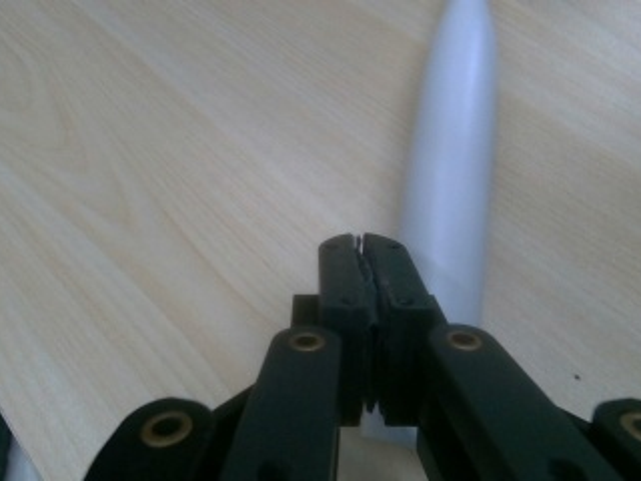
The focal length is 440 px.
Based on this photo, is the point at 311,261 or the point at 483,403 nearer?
the point at 483,403

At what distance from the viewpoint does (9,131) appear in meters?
0.170

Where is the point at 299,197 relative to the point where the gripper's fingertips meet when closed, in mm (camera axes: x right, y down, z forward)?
(-15, -21, 35)

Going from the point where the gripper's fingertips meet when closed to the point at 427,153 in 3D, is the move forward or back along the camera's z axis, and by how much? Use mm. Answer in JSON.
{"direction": "forward", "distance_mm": 30}

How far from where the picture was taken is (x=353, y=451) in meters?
0.096

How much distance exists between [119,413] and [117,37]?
6.13 inches

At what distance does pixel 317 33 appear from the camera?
0.588 feet

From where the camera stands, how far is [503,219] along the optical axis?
0.138 meters

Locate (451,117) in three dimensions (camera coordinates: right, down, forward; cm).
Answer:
(4.4, -4.1, 14.5)

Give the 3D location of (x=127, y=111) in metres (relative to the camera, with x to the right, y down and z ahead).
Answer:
(-0.076, -0.051, 0.169)

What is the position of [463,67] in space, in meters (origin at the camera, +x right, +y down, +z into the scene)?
(0.050, -0.061, 0.153)

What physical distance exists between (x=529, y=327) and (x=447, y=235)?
35mm

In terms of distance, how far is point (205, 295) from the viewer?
135 mm

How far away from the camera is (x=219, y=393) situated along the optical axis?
12.2 centimetres

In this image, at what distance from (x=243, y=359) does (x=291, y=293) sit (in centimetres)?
2.4

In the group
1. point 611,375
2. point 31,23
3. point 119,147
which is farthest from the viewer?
point 31,23

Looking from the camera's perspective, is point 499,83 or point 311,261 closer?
point 311,261

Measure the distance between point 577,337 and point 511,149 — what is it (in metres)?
0.065

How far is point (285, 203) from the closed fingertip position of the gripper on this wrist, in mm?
44

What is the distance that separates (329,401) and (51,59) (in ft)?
0.655

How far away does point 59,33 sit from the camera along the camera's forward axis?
19.1 centimetres

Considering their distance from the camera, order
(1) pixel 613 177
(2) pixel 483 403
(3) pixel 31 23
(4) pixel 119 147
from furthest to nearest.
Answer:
(3) pixel 31 23
(4) pixel 119 147
(1) pixel 613 177
(2) pixel 483 403

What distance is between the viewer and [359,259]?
96mm

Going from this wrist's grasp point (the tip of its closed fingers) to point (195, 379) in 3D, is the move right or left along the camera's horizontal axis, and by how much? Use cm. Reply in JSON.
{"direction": "left", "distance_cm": 4.4}

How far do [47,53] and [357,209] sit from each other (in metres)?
0.155

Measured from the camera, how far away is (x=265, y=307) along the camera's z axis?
0.132 m

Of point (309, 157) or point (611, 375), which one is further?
point (309, 157)
